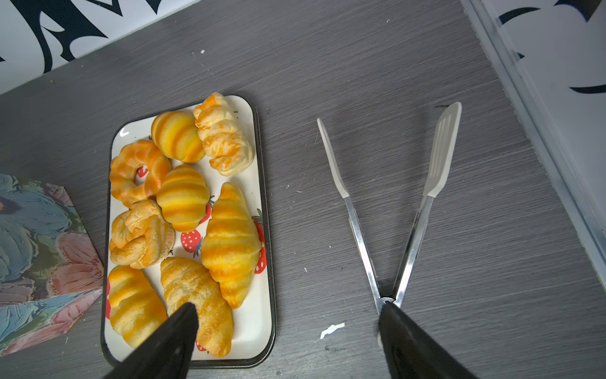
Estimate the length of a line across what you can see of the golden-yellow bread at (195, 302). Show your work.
Actual span: about 14.0 cm
Edges: (165, 259), (229, 350)
Apparent span = sqrt((229 - 165)^2 + (350 - 259)^2) = 111 px
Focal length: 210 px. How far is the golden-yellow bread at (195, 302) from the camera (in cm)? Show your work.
Depth = focal length * actual span / apparent span = 210 * 14.0 / 111 = 26.5 cm
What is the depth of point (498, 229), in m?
0.243
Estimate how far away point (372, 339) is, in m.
0.252
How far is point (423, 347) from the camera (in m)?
0.064
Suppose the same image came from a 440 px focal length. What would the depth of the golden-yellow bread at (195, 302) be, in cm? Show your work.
Depth = focal length * actual span / apparent span = 440 * 14.0 / 111 = 55.5 cm
